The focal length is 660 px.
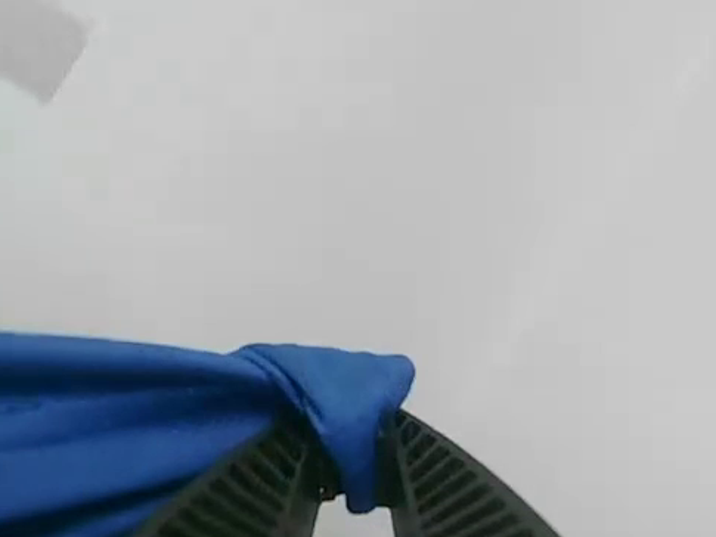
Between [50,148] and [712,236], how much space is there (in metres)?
0.547

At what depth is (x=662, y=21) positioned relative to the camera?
0.631 metres

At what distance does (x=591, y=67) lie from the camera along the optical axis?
2.078 ft

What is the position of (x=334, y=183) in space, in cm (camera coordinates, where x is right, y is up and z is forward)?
(-2.1, 7.5, 59.4)

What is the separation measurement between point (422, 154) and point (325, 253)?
5.02 inches

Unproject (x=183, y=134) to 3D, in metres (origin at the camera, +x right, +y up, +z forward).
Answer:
(-0.137, 0.105, 0.545)

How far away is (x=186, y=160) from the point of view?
551mm

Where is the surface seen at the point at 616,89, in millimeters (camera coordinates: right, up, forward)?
(252, 175, 643)

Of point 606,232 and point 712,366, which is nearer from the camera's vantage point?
point 712,366

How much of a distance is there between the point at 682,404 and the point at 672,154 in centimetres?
23.6

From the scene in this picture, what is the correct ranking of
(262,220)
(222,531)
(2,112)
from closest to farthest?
(222,531), (2,112), (262,220)

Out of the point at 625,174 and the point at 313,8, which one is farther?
the point at 625,174

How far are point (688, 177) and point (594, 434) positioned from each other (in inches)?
9.90

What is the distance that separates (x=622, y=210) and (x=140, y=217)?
1.436 ft

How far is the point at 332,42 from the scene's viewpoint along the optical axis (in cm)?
55.8

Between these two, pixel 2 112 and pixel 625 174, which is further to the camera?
pixel 625 174

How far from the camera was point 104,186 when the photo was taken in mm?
538

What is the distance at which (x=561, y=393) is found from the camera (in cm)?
62.2

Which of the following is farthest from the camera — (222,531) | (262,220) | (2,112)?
(262,220)

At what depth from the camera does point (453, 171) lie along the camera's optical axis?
627 millimetres

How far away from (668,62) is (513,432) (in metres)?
0.391

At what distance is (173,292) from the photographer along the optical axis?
579 millimetres

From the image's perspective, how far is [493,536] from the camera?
3.53 inches
